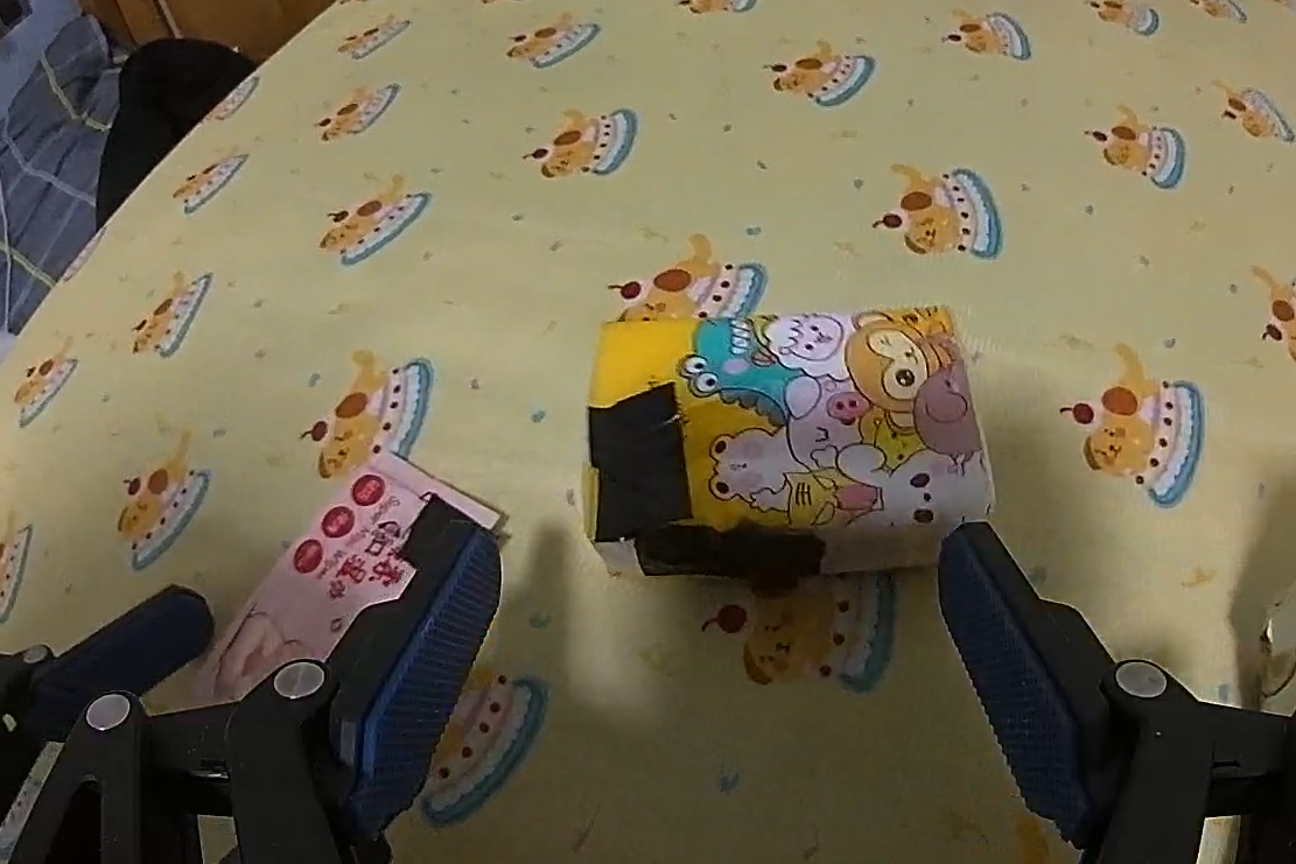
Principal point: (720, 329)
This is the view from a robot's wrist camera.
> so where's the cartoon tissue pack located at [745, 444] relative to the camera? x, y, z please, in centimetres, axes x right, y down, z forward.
(0.5, 1.7, 12.8)
